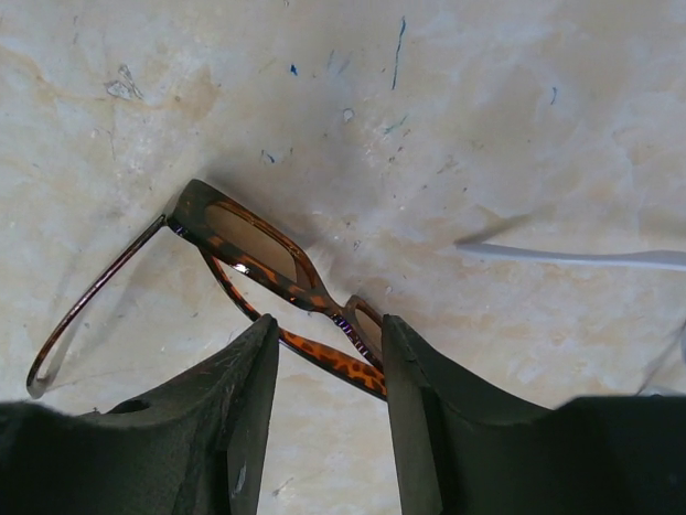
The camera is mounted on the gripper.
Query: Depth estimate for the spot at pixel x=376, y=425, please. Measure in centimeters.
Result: 25.3
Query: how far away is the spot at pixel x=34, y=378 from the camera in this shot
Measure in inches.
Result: 8.4
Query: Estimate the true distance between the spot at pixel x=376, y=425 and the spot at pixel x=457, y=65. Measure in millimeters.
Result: 195
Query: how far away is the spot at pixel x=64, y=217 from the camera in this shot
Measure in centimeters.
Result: 17.6
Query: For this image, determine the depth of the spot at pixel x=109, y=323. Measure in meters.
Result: 0.202
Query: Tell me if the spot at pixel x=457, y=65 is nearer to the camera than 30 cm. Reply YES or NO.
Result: YES.
